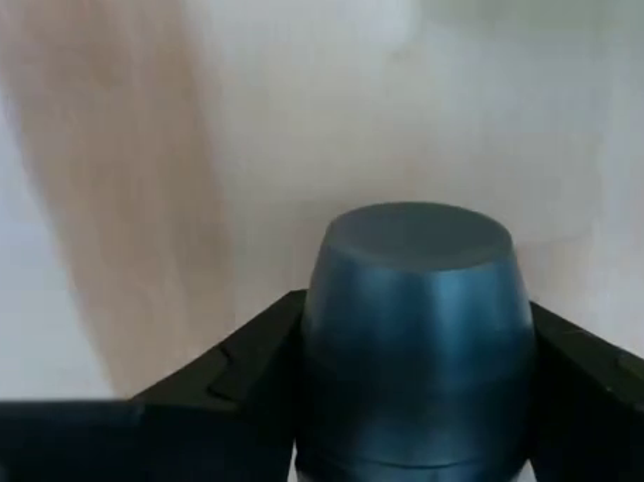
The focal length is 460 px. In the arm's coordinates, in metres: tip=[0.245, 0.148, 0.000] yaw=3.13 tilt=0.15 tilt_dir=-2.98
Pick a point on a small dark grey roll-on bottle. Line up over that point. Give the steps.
Small dark grey roll-on bottle: pixel (420, 334)
Spot straight below the gripper: (403, 307)
Gap right in the picture ≈ -0.007 m, after correcting for the viewing angle (in raw pixels, the point is right of the landing spot)
Gap up in the picture ≈ 0.015 m, after correcting for the viewing angle (in raw pixels, the point is below the landing spot)
Picture right, in the arm's axes = (cos(yaw), sin(yaw)) = (cos(3.13), sin(3.13)) = (-1.000, 0.012)
Picture up, in the arm's axes = (-sin(yaw), cos(yaw)) = (-0.012, -1.000)
Move = gap right × picture right + gap up × picture up = -0.007 × (-1.000, 0.012) + 0.015 × (-0.012, -1.000) = (0.007, -0.015) m
Target = tip + move = (0.245, 0.148) + (0.007, -0.015) = (0.252, 0.133) m
Distance to move = √(0.007² + (-0.015)²) = 0.017 m
Lined up before the move (within 0.02 m)? 0.017 < 0.02, so yes
